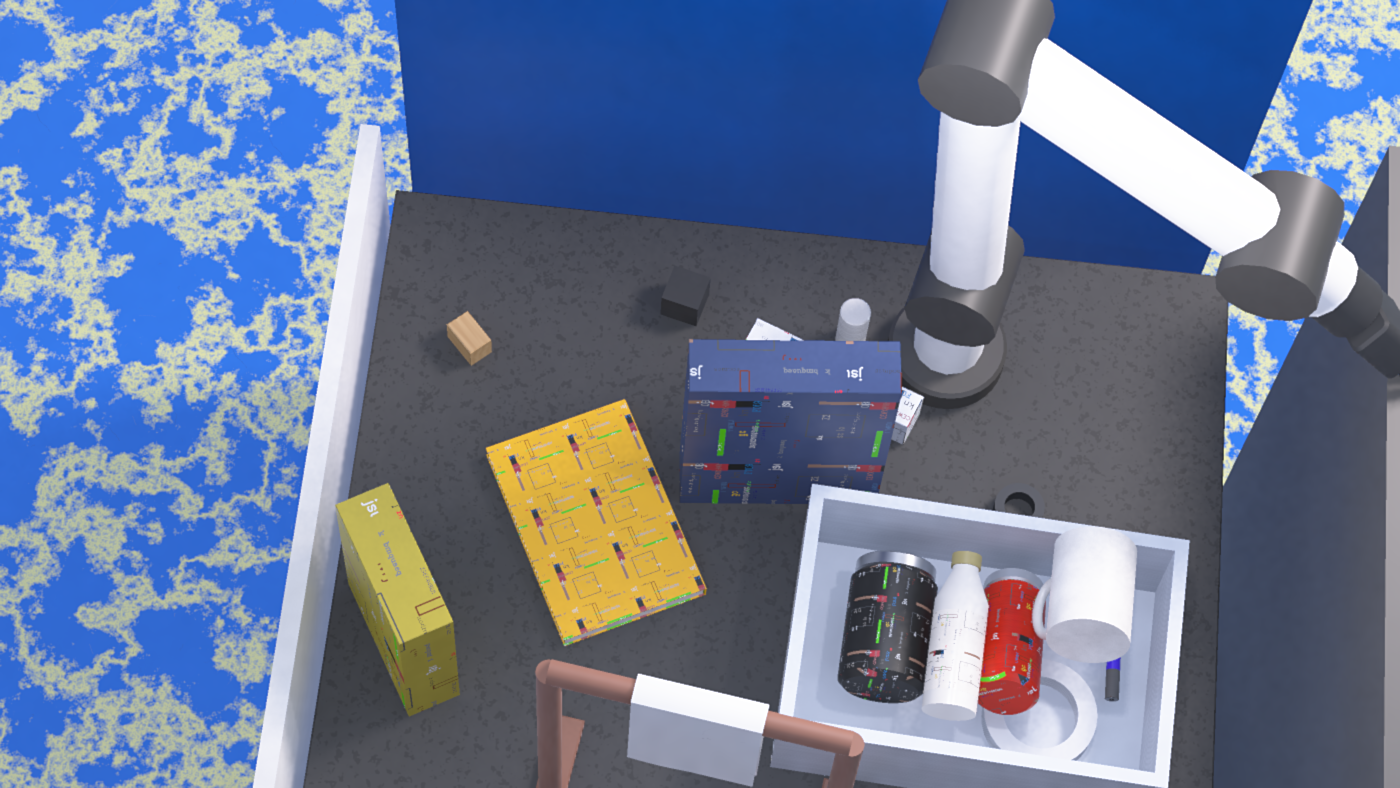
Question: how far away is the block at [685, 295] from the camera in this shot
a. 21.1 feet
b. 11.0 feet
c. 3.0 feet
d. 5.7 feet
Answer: b

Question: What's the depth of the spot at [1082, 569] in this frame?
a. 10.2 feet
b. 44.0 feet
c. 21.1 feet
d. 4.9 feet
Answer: a

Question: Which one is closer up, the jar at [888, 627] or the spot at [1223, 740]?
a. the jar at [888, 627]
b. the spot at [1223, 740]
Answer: a

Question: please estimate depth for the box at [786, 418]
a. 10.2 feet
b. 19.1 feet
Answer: a

